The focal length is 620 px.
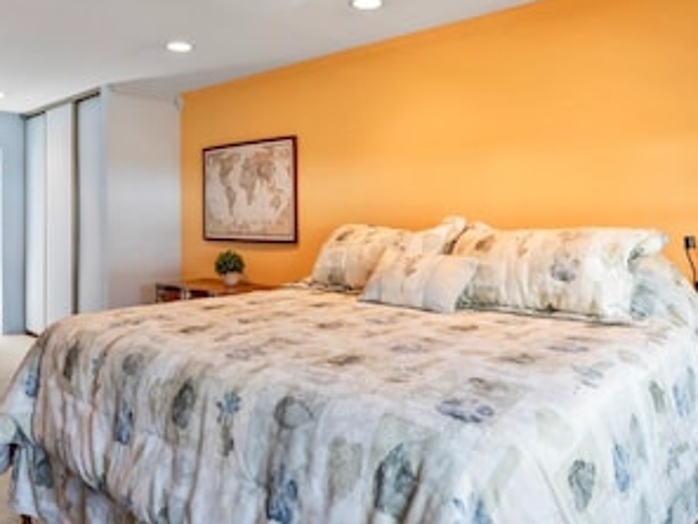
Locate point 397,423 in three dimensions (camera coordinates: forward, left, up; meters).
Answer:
(1.38, -0.10, -0.34)

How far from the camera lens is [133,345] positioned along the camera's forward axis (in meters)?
2.01

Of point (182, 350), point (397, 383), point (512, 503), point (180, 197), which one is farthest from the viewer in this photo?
point (180, 197)

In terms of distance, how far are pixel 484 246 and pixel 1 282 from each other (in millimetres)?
5532

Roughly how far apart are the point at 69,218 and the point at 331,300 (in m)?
3.56

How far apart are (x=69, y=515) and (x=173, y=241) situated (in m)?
3.29

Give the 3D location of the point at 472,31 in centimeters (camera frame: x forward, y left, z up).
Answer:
(335, -67, 127)

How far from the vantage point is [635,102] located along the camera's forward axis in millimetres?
2825

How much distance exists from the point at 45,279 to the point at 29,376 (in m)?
4.11

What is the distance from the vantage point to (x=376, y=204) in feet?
12.7

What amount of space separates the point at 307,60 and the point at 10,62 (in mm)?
2038

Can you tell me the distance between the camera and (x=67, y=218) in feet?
18.3

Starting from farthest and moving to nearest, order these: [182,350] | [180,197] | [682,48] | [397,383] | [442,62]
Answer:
1. [180,197]
2. [442,62]
3. [682,48]
4. [182,350]
5. [397,383]

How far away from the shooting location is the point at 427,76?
358 cm

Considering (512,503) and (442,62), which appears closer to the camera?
(512,503)

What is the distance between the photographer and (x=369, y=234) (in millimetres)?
3443

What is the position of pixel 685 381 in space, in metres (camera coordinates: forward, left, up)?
(2.09, -1.09, -0.38)

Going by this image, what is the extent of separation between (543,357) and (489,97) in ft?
6.17

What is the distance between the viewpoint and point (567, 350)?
1.95 meters

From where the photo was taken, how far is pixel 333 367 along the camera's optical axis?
5.69ft

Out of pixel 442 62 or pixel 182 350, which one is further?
pixel 442 62

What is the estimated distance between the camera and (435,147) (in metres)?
3.57

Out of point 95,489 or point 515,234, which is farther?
point 515,234
